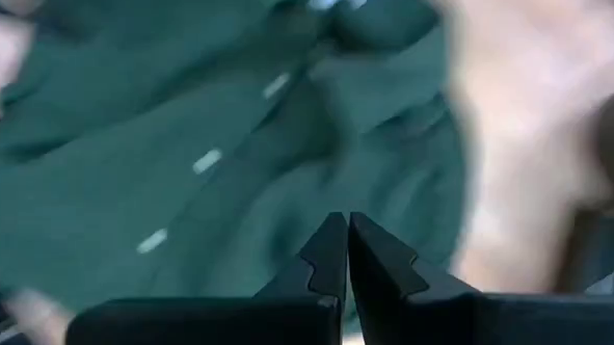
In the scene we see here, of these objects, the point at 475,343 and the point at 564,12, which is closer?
the point at 475,343

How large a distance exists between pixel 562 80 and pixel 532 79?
0.021 metres

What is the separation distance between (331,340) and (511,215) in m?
0.286

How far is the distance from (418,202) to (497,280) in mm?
94

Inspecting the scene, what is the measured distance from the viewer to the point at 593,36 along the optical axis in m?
0.239

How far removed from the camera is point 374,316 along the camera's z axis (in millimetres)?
74

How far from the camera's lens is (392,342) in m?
0.063

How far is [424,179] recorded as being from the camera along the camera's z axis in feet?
0.907

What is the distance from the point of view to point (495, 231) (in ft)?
0.893

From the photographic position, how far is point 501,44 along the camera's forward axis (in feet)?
0.837

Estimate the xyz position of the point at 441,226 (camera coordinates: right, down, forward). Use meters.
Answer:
(0.112, 0.045, 0.278)

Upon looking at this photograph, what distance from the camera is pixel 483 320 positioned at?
35 mm

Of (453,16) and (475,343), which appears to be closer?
(475,343)

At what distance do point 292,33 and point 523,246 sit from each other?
0.847ft

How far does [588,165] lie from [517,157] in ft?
0.164

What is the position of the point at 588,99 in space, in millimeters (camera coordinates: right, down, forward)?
(212, -55, 244)

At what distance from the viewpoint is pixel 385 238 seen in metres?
0.083

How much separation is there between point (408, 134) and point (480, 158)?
6.1cm

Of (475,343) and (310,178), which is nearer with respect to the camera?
(475,343)

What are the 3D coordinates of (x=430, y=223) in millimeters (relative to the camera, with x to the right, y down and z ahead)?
(104, 43, 279)

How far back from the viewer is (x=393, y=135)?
27.8 cm
